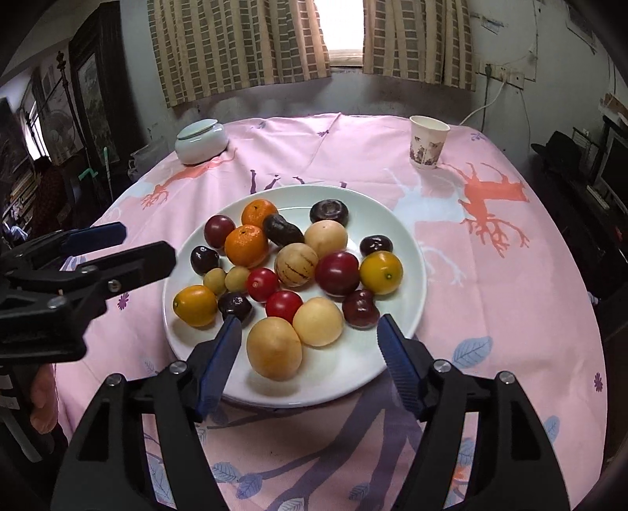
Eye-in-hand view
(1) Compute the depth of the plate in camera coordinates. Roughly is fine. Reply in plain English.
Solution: Looking through the camera, the plate is about 0.17 m away.
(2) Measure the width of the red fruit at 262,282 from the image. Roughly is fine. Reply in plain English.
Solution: The real width of the red fruit at 262,282 is roughly 0.03 m.
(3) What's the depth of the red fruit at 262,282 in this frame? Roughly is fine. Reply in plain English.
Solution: The picture puts the red fruit at 262,282 at a depth of 0.20 m.
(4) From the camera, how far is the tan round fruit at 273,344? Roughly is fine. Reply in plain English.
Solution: From the lens, the tan round fruit at 273,344 is about 0.15 m away.
